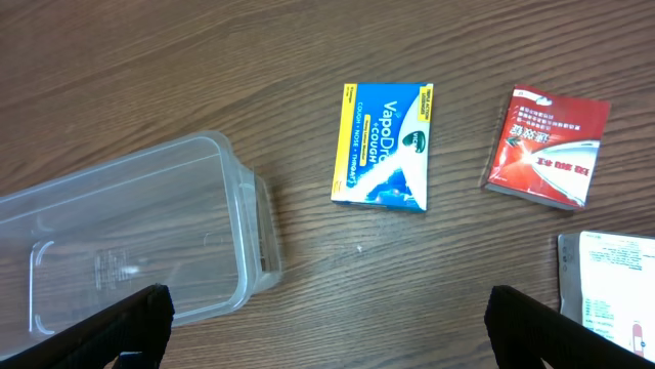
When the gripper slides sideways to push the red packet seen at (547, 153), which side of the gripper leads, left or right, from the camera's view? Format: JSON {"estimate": "right"}
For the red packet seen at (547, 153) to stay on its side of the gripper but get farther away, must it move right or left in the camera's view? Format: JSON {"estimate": "right"}
